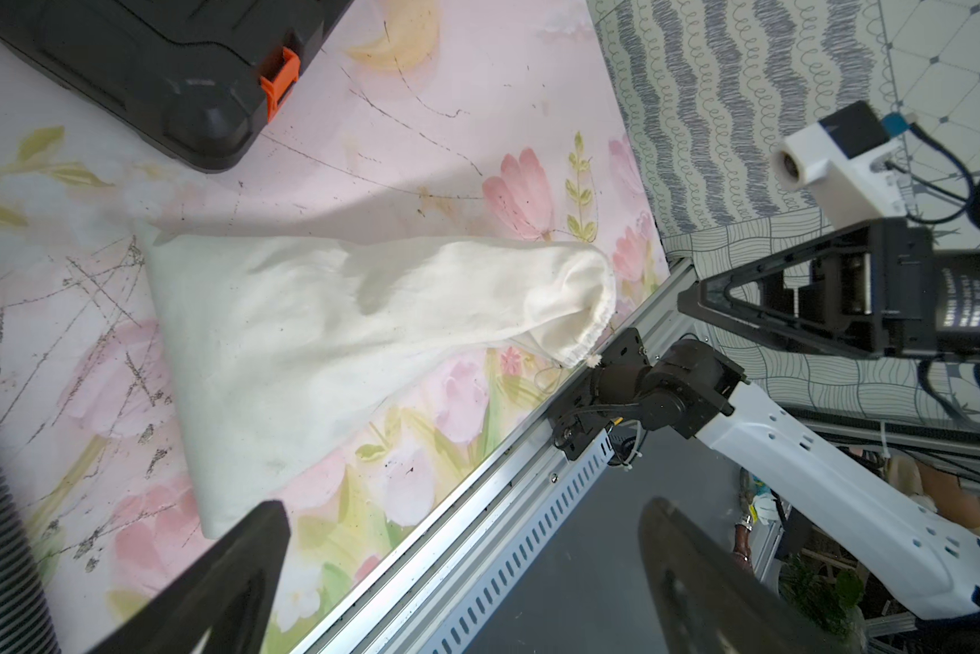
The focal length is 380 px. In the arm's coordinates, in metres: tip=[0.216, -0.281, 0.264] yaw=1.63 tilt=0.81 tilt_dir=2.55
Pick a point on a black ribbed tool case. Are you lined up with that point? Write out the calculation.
Black ribbed tool case: at (188, 49)
Where the gripper would land, going straight down: (319, 428)
Error right in the picture ≈ -0.082 m
Error up in the picture ≈ 0.200 m
Picture right, in the arm's axes = (cos(yaw), sin(yaw)) = (cos(1.63), sin(1.63)) = (-0.059, 0.998)
Picture up, in the arm's axes = (-sin(yaw), cos(yaw)) = (-0.998, -0.059)
Move = error right × picture right + error up × picture up = -0.082 × (-0.059, 0.998) + 0.200 × (-0.998, -0.059) = (-0.195, -0.094) m
Goal = tip + move = (0.216, -0.281) + (-0.195, -0.094) = (0.021, -0.375) m
Length of the move = √((-0.195)² + (-0.094)²) = 0.216 m
Lined up (within 0.02 m)? 0.216 ≥ 0.02, so no
